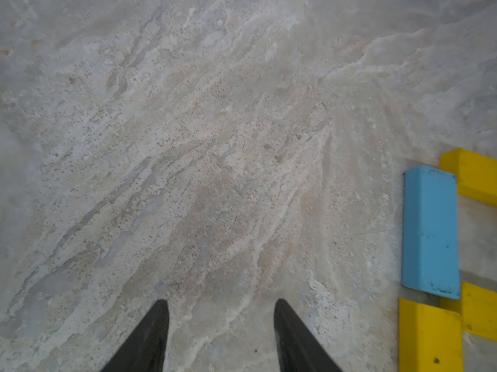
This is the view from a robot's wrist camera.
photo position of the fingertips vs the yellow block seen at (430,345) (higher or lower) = Higher.
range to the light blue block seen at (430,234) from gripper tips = 0.161 m.
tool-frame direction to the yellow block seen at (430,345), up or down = Down.
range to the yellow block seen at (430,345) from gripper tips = 0.145 m.
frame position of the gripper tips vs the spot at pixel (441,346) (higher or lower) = Higher.
